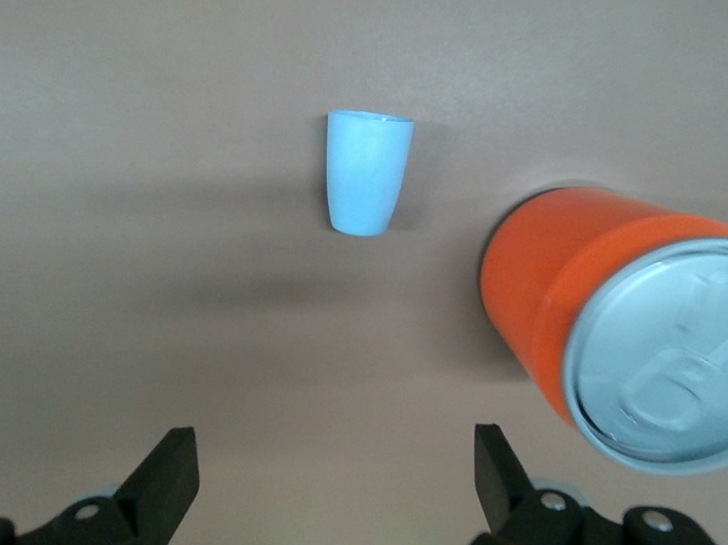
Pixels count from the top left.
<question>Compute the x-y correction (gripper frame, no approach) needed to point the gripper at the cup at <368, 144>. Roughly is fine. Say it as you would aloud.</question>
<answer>right one centimetre and up thirteen centimetres</answer>
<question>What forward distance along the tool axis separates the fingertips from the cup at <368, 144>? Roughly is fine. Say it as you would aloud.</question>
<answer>twenty-four centimetres</answer>
